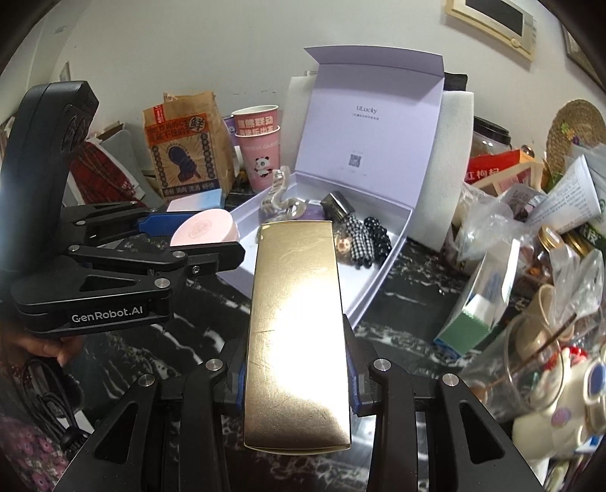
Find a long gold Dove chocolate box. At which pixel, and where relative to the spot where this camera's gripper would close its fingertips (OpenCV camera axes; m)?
(297, 326), offset (-0.001, -0.010, -0.042)

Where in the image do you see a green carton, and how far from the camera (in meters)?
(477, 314), 0.171 meters

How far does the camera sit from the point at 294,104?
14.94 inches

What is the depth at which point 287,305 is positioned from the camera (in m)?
0.092

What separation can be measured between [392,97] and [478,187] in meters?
0.187

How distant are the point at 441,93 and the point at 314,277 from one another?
0.350 metres

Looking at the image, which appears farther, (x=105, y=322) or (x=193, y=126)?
(x=193, y=126)

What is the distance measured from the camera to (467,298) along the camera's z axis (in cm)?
19.2

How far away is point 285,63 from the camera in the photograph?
18.50 inches

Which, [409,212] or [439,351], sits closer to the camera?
[439,351]

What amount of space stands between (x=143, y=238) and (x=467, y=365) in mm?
581

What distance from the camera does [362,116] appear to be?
314mm

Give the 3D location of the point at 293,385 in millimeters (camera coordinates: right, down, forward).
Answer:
(-2, 45, 74)

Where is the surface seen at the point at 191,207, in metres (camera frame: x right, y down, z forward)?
(-0.205, -0.096, 0.404)

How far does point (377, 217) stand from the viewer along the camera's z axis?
36.4cm

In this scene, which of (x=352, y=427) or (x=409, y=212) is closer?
(x=352, y=427)

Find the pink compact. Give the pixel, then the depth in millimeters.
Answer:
(206,229), 153 millimeters

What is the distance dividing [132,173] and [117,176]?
0.082m

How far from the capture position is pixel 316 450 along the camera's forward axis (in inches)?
2.42

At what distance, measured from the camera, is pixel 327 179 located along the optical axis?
38.4 cm

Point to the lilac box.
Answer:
(379, 280)
